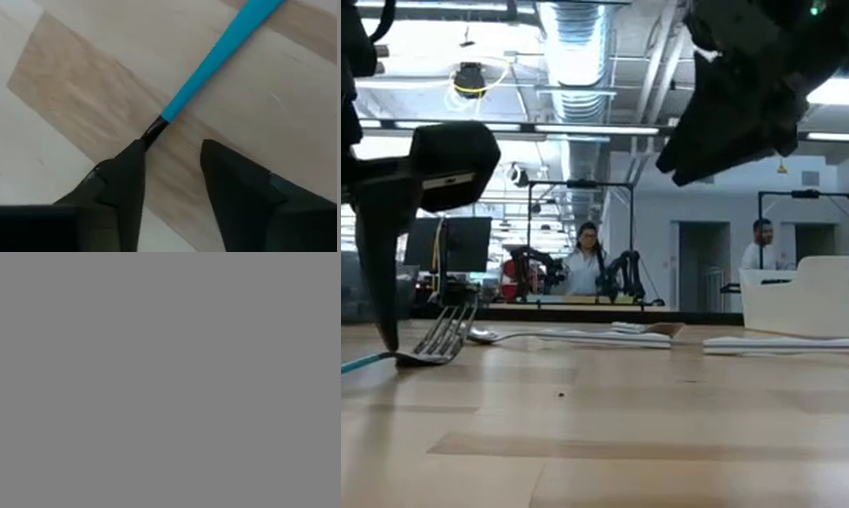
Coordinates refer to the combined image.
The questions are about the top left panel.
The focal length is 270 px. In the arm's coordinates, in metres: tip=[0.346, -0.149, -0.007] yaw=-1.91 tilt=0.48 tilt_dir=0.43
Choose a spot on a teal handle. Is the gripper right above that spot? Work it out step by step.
Teal handle: pixel (239, 23)
Spot straight below the gripper: (175, 152)
Gap right in the image: about 0.025 m
Gap up in the image: about 0.048 m
Image right, in the arm's axes = (cos(yaw), sin(yaw)) = (cos(-1.91), sin(-1.91)) = (-0.333, -0.943)
Image up, in the arm's axes = (-sin(yaw), cos(yaw)) = (0.943, -0.333)
Move = gap right * image right + gap up * image up = 0.025 * (-0.333, -0.943) + 0.048 * (0.943, -0.333) = (0.037, -0.040) m
Goal = tip + move = (0.346, -0.149) + (0.037, -0.040) = (0.383, -0.189) m
Length of the move = sqrt(0.037^2 + (-0.040)^2) = 0.054 m
Lined up (within 0.02 m)? 0.054 >= 0.02, so no
